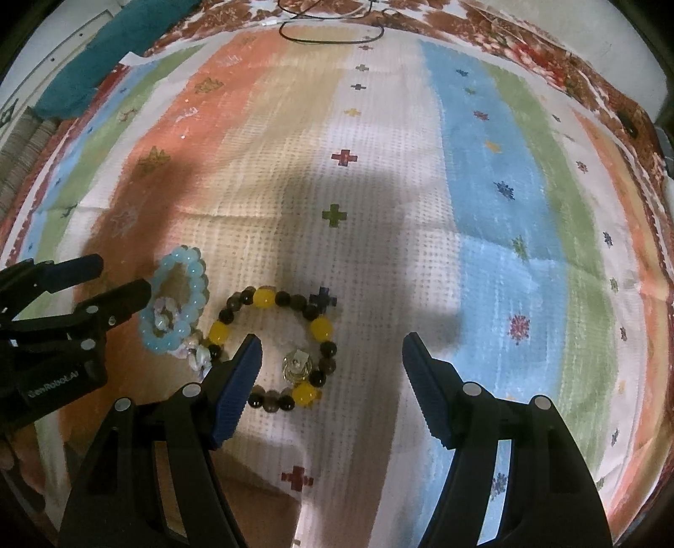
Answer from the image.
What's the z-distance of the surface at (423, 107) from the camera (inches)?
8.3 in or so.
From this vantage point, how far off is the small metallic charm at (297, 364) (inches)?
5.6 in.
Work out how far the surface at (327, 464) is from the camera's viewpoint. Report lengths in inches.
Close to 4.8 in.
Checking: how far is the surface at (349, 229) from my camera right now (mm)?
That's 167 mm.
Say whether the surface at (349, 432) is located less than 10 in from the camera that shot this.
yes
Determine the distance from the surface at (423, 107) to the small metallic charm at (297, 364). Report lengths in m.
~0.257 m
